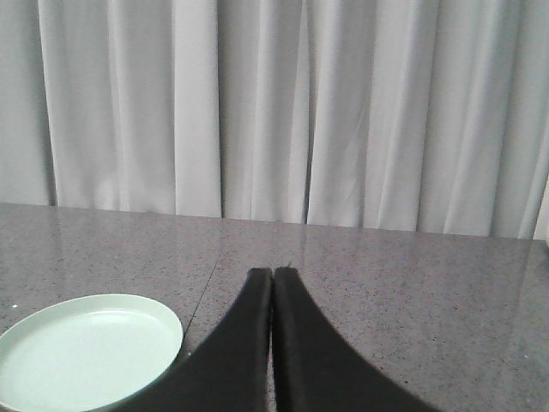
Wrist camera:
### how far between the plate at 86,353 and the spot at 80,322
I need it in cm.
6.0 cm

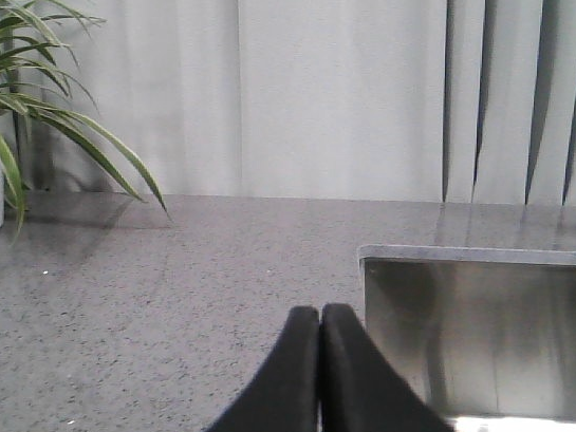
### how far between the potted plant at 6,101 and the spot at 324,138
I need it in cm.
37.0 cm

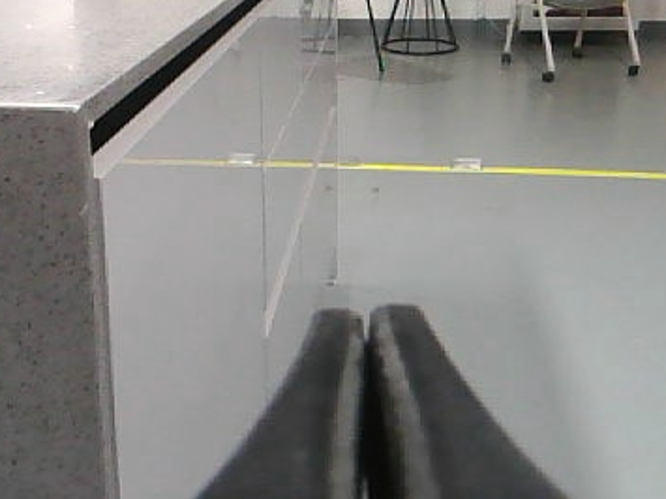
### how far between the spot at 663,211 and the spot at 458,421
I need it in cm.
297.4 cm

